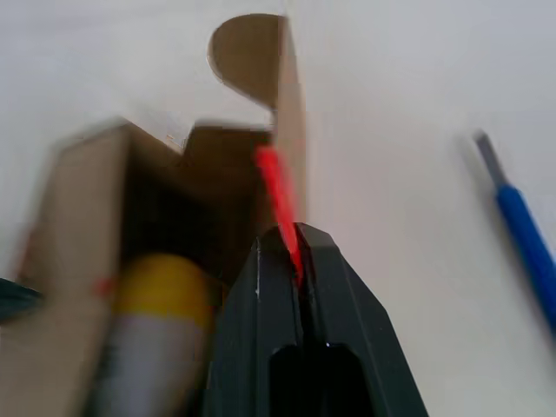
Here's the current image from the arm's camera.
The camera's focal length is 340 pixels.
Q1. distance camera point (264, 292)
A1. Somewhere near 6.3 centimeters.

Q2. For this image, is point (311, 254) less than 4 centimeters away from the camera?
A2. no

Q3. Looking at this photo, what's the depth of point (279, 282)?
A3. The depth is 6.5 centimeters.

Q4. Give the depth of point (235, 301) relative to the camera.
A4. The depth is 6.3 centimeters.

Q5. depth of point (329, 315)
A5. Estimated at 6.1 centimeters.

Q6. What distance is point (336, 280) from the camera at?
A6. It's about 6.7 centimeters away.

